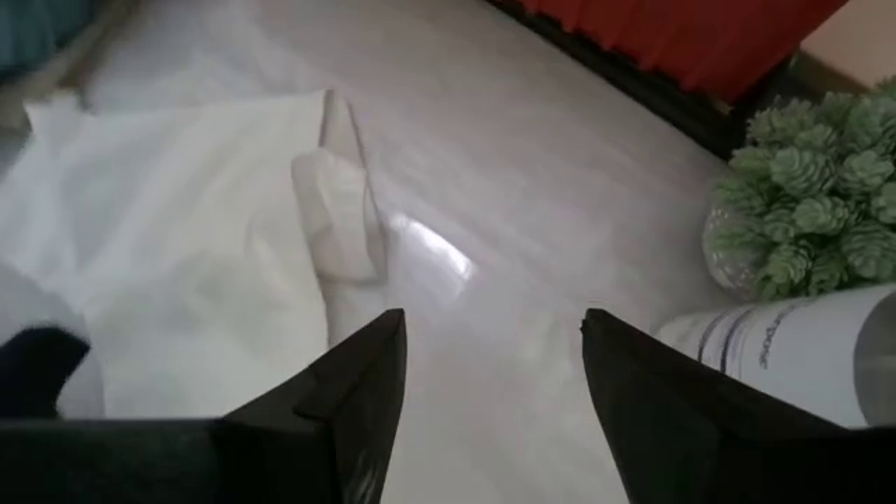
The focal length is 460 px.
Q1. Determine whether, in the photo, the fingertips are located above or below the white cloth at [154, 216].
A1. below

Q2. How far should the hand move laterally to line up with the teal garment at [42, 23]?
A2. left 0.316 m

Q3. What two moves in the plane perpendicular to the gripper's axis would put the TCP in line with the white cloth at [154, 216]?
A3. left 0.230 m, down 0.036 m

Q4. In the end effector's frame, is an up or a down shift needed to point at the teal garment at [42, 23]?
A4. up

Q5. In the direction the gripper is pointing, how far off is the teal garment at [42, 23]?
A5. ~0.281 m

